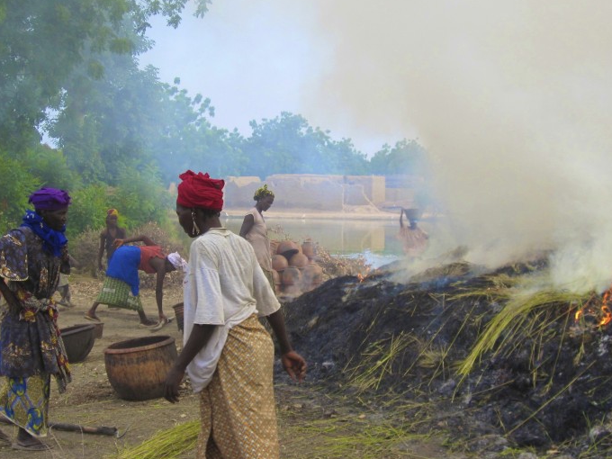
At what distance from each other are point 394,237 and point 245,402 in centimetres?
2524

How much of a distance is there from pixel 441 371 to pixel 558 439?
1.40m

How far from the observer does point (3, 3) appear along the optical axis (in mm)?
15330

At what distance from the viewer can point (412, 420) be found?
5767mm

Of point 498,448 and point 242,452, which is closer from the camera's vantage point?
point 242,452

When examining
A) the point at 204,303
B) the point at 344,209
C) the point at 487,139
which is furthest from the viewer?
the point at 344,209

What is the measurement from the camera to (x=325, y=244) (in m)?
25.0

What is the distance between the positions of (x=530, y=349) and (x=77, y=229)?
14.3 m

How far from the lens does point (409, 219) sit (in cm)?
1248

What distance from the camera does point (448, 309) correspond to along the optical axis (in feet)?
22.7

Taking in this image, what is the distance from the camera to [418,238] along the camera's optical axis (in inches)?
485

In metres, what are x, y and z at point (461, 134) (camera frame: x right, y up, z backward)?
(1.93, 1.18, -10.15)

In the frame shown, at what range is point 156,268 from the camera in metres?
11.5

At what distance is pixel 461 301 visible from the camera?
22.8 ft

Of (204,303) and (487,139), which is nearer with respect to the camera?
(204,303)

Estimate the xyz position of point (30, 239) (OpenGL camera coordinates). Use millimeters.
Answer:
(-1842, -70, -5390)

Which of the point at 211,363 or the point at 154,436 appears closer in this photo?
the point at 211,363

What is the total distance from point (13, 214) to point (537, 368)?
13.6m

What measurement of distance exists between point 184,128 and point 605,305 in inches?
1572

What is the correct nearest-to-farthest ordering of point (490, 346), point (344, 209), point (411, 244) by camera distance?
point (490, 346)
point (411, 244)
point (344, 209)

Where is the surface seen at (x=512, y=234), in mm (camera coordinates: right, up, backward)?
(2163, -53, -8506)

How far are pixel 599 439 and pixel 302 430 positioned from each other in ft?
6.89

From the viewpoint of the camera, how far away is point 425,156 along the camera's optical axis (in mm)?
11527
